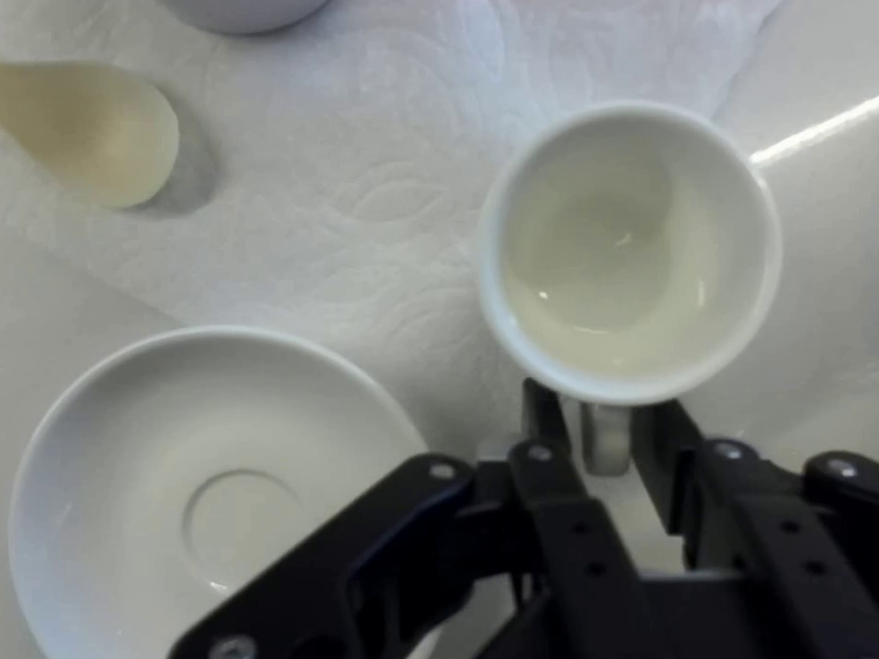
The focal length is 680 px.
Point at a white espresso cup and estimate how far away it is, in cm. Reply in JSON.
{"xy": [630, 241], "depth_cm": 18.4}
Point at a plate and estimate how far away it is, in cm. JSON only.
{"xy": [224, 433], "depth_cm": 19.3}
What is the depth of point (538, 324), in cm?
18.6
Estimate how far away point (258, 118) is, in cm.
19.0
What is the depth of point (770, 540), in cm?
9.4
